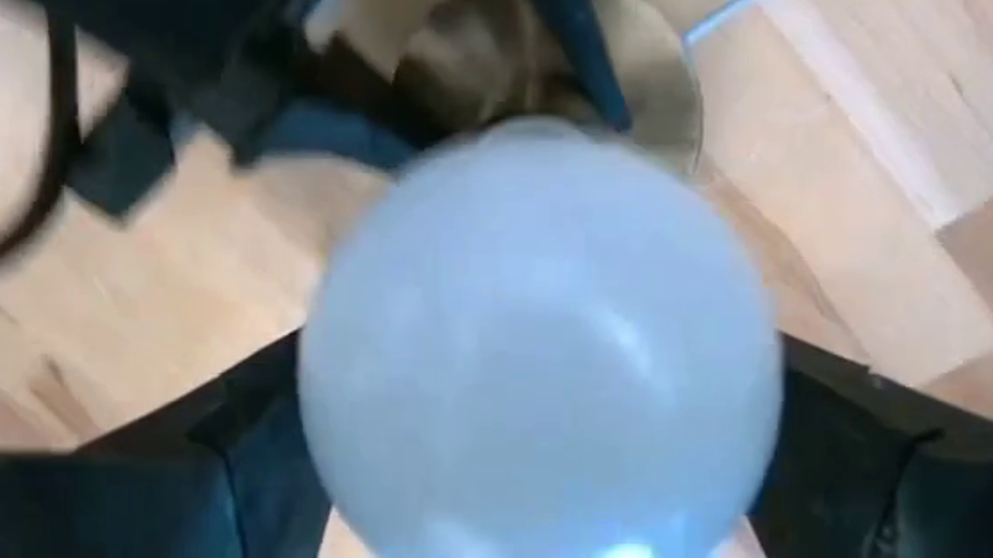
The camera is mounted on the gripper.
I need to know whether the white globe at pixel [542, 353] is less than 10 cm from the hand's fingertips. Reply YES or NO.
YES
